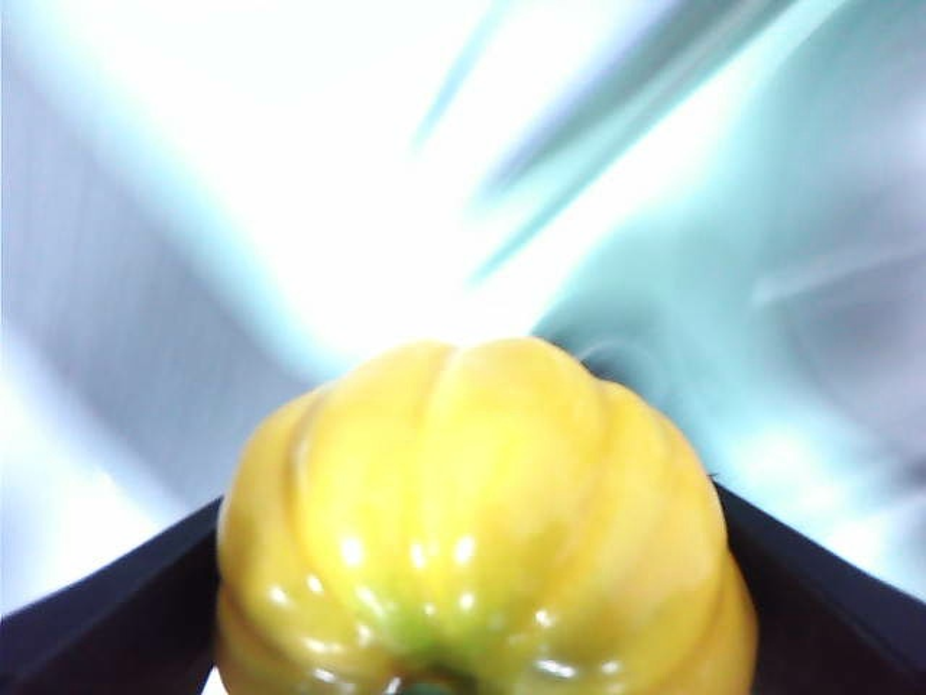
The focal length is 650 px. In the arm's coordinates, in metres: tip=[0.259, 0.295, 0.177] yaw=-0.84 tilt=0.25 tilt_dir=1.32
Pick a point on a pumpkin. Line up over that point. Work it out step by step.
Pumpkin: pixel (483, 530)
Spot straight below the gripper: (479, 502)
Error right in the picture ≈ 0.006 m
Error up in the picture ≈ 0.015 m, ignoring height (the point only appears below the landing spot because of the viewpoint)
Picture right, in the arm's axes = (cos(yaw), sin(yaw)) = (cos(-0.84), sin(-0.84)) = (0.667, -0.745)
Picture up, in the arm's axes = (-sin(yaw), cos(yaw)) = (0.745, 0.667)
Move = error right × picture right + error up × picture up = 0.006 × (0.667, -0.745) + 0.015 × (0.745, 0.667) = (0.015, 0.006) m
New position = tip + move = (0.259, 0.295) + (0.015, 0.006) = (0.274, 0.301) m
Length of the move = √(0.015² + 0.006²) = 0.016 m
Lined up before the move (within 0.02 m)? 0.016 < 0.02, so yes
